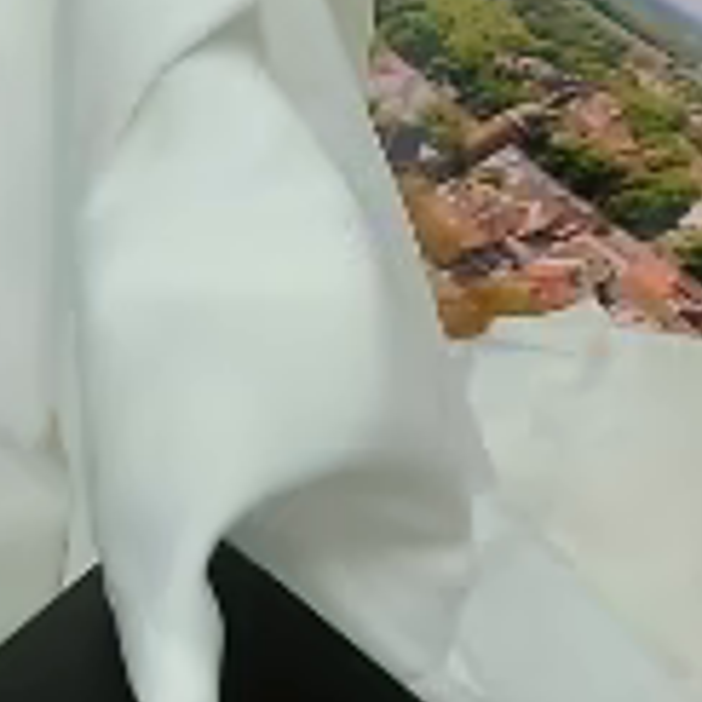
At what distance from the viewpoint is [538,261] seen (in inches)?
27.68

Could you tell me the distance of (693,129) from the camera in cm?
76.5

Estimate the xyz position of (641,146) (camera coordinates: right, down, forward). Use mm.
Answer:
(157, -111, 760)

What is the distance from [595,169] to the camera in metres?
0.752

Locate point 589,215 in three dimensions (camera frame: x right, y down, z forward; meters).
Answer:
(0.124, -0.071, 0.726)

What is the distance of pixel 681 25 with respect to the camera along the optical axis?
829 mm

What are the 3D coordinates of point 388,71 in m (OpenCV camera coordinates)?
(0.022, -0.170, 0.828)

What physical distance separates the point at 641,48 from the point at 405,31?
14.2 cm

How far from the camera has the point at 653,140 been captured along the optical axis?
0.763 m

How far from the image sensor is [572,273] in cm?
69.5

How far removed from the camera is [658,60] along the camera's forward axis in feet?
2.652

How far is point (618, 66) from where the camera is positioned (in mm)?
809

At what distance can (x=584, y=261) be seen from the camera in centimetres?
70.2
